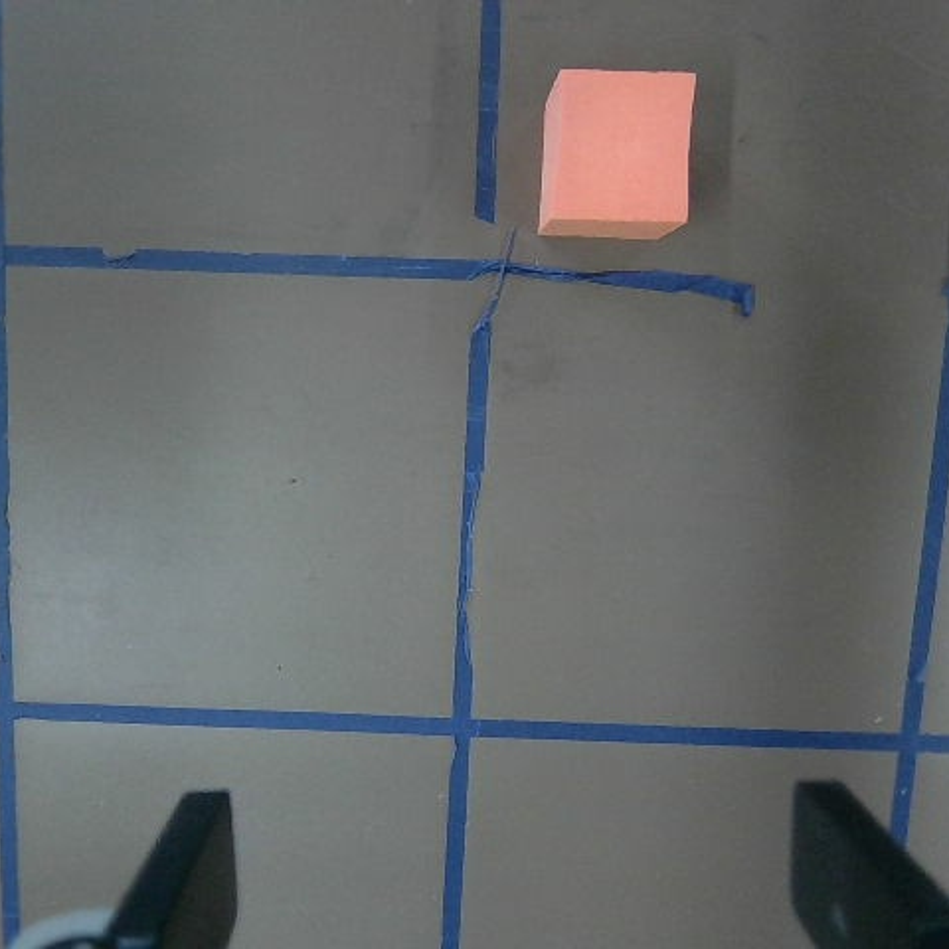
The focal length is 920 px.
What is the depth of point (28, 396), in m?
0.467
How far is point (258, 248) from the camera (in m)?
0.456
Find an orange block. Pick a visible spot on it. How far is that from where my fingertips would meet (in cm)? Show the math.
Where the fingertips would meet: at (507, 808), depth: about 16.0 cm
Orange block: at (617, 127), depth: about 38.9 cm
Ahead = object depth - fingertip depth = 38.9 - 16.0 = 22.9 cm
Right of the fingertips: about 6.4 cm
Down from the fingertips: about -20.6 cm
Total distance = sqrt(ahead^2 + right^2 + down^2) = sqrt(22.9^2 + 6.4^2 + (-20.6)^2) = 31.5 cm
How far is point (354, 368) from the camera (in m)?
0.463
